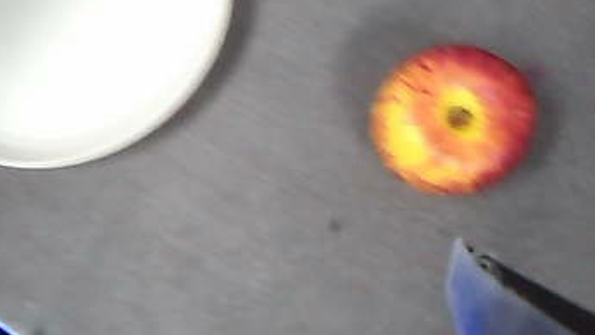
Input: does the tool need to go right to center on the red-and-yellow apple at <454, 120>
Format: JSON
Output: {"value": true}
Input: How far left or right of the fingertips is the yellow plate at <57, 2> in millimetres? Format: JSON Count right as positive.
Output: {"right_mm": -84}
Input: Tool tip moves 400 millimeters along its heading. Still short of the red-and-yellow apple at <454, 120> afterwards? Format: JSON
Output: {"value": false}
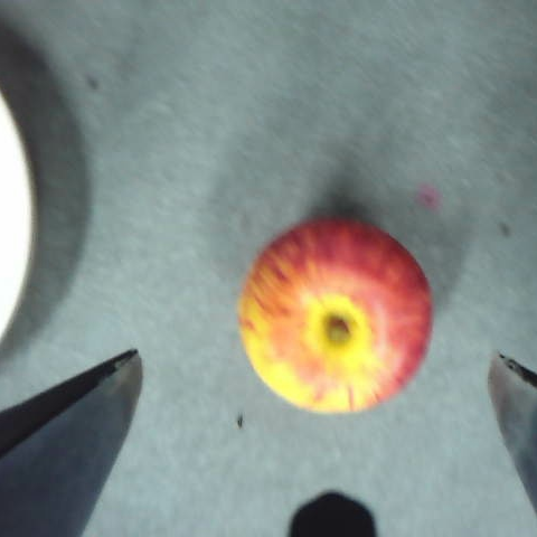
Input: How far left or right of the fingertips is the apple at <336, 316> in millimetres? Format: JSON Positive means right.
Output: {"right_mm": 3}
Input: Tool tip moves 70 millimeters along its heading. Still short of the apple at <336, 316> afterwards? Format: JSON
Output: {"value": false}
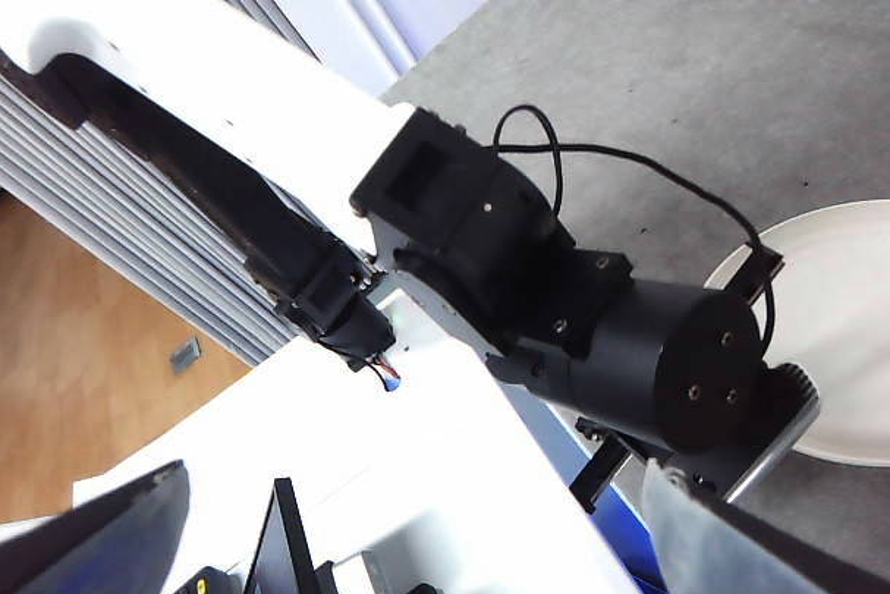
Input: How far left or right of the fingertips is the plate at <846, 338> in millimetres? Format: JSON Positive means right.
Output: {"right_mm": 268}
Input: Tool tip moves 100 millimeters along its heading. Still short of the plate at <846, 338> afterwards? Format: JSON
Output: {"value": true}
